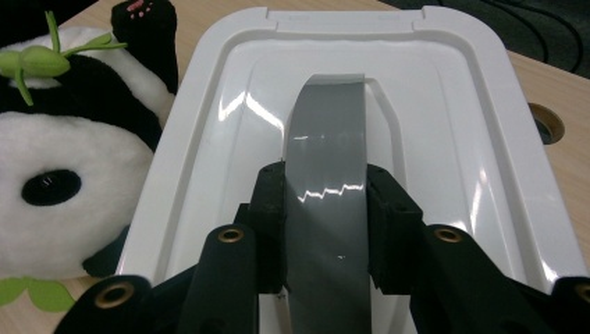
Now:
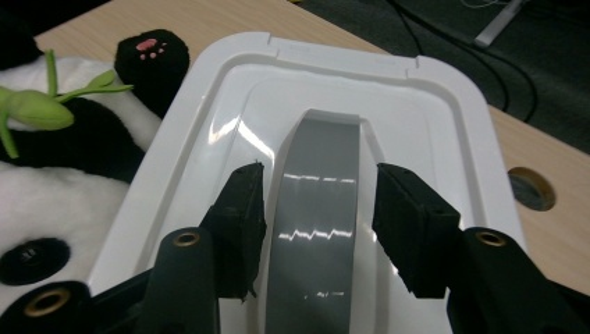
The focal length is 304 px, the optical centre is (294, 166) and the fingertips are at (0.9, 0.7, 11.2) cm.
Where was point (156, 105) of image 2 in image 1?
[151, 63]
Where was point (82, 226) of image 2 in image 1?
[88, 159]
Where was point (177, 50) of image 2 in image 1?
[164, 9]
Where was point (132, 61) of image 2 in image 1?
[124, 21]
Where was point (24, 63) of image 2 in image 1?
[39, 35]
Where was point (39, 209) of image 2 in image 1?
[52, 144]
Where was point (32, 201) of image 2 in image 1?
[46, 137]
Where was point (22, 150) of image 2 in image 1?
[37, 102]
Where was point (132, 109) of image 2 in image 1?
[130, 66]
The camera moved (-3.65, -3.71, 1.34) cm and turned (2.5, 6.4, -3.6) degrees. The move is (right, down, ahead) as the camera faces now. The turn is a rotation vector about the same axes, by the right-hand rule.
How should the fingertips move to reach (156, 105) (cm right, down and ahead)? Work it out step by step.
In image 1: (151, 63)
Lens distortion: small
With the camera's turn undone = (151, 63) rotated by (-2.5, -6.4, 3.6) degrees = (116, 62)
Parallax in y = 62 - 105 = -43 px
Pixels from centre = 62 - 166 = -104 px
Depth = (focal length · move down - pixels from centre · move ahead) / parallax = (304 · (-3.71) - (-104) · 1.34) / (-43) = (-1127.84 - (-139.36)) / (-43) = -988.48 / (-43) = 23.0 cm
Right of the camera = (x - centre x) · depth / focal length = (156 - 294) · 23.0 / 304 = -10.4 cm
Down from the camera = (y - centre y) · depth / focal length = (105 - 166) · 23.0 / 304 = -4.6 cm
From the fingertips = (right, down, depth) - fingertips = (-10.4, -4.6, 23.0) - (0.9, 0.7, 11.2) = (-11.3, -5.3, 11.8) cm
Between the fingers? no
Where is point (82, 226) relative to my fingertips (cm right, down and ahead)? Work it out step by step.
In image 1: (88, 159)
Lens distortion: small
With the camera's turn undone = (88, 159) rotated by (-2.5, -6.4, 3.6) degrees = (35, 157)
Parallax in y = 157 - 226 = -69 px
Pixels from centre = 157 - 166 = -9 px
Depth = (focal length · move down - pixels from centre · move ahead) / parallax = (304 · (-3.71) - (-9) · 1.34) / (-69) = (-1127.84 - (-12.06)) / (-69) = -1115.78 / (-69) = 16.2 cm
Right of the camera = (x - centre x) · depth / focal length = (82 - 294) · 16.2 / 304 = -11.3 cm
Down from the camera = (y - centre y) · depth / focal length = (226 - 166) · 16.2 / 304 = 3.2 cm
From the fingertips = (right, down, depth) - fingertips = (-11.3, 3.2, 16.2) - (0.9, 0.7, 11.2) = (-12.2, 2.5, 5.0) cm
Between the fingers? no
